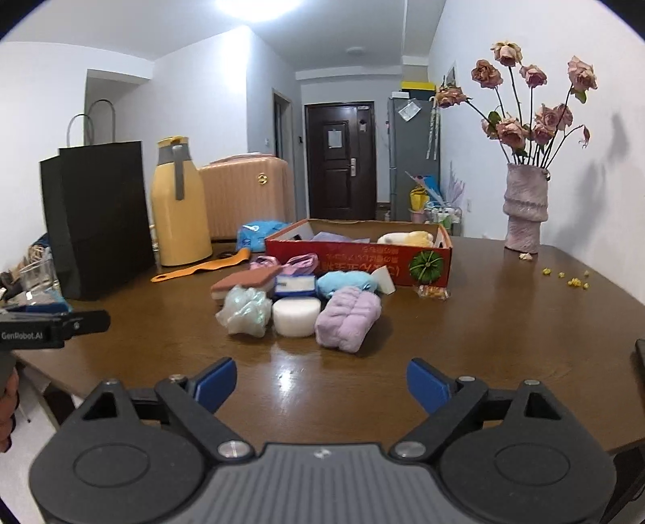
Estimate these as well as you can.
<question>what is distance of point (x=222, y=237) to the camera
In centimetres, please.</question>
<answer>85.6 cm.</answer>
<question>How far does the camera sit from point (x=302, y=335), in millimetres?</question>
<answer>358 mm.</answer>
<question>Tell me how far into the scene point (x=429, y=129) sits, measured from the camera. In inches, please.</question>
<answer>109.2 in.</answer>
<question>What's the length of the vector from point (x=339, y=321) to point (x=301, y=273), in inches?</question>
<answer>6.7 in.</answer>
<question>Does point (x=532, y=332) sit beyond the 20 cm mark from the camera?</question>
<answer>Yes.</answer>
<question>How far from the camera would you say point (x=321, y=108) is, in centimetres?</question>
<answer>442.9 cm.</answer>
